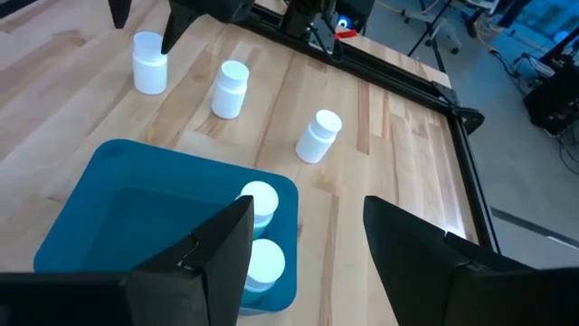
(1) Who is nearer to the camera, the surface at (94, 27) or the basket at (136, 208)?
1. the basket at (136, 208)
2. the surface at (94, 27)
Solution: 1. the basket at (136, 208)
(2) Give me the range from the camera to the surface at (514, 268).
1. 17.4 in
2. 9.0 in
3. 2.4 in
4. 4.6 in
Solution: 3. 2.4 in
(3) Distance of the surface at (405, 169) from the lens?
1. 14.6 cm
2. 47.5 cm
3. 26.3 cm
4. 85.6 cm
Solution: 2. 47.5 cm
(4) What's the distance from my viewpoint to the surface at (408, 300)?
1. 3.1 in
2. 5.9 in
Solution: 1. 3.1 in
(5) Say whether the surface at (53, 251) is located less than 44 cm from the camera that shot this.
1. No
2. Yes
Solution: 2. Yes
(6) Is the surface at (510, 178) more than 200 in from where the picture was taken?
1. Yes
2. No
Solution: 2. No
